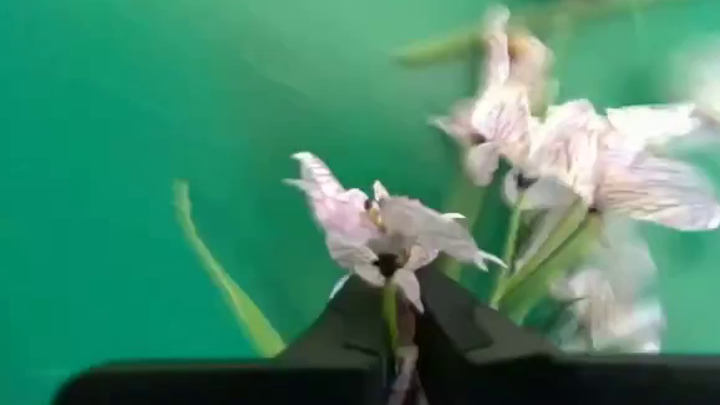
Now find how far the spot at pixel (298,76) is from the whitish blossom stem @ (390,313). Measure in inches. 3.7 in.
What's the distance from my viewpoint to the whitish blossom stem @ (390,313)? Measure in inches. 2.8 in.
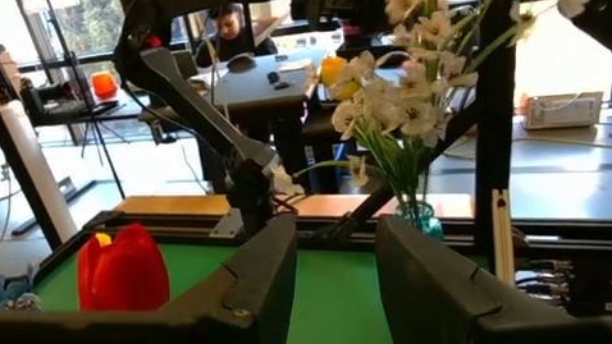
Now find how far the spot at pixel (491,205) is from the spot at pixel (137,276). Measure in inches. 21.0 in.
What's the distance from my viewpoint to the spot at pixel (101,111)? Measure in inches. 95.1 in.
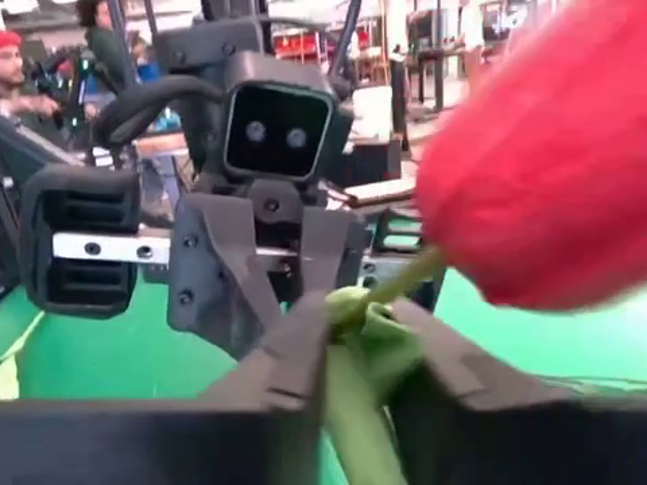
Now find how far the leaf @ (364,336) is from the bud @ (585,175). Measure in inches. 1.9 in.
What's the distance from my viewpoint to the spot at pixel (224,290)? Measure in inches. 6.2 in.
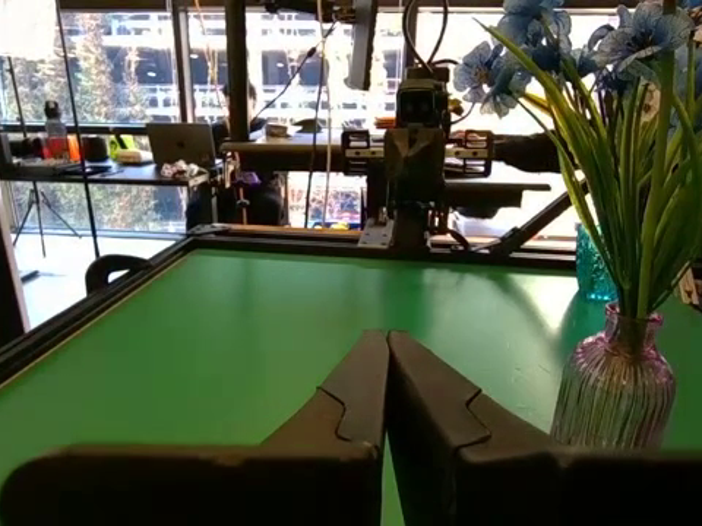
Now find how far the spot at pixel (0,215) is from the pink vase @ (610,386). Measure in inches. 102.3 in.
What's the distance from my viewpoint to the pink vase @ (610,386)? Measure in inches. 11.2 in.
